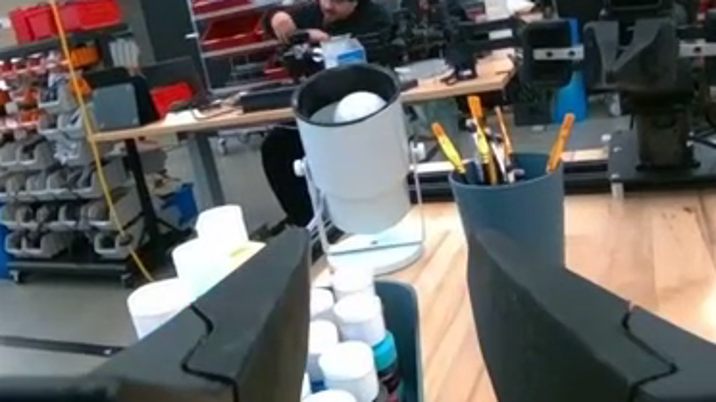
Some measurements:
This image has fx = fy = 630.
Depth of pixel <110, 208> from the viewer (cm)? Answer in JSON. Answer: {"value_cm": 277.5}
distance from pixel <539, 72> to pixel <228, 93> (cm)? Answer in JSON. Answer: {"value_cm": 240.4}
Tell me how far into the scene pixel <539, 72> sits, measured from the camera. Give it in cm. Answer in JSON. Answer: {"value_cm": 58.7}
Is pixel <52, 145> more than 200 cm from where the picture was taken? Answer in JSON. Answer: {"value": true}
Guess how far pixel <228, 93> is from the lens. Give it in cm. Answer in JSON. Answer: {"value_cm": 283.2}
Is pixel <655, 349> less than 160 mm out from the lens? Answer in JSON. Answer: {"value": true}
